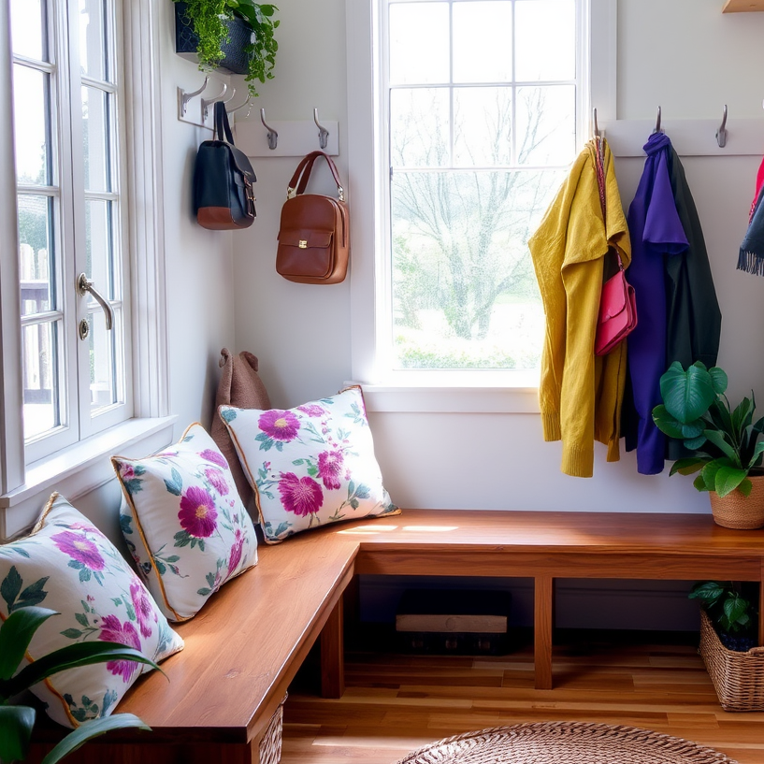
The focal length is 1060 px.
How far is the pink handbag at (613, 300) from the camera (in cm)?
327.9
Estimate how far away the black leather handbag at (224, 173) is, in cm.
317.2
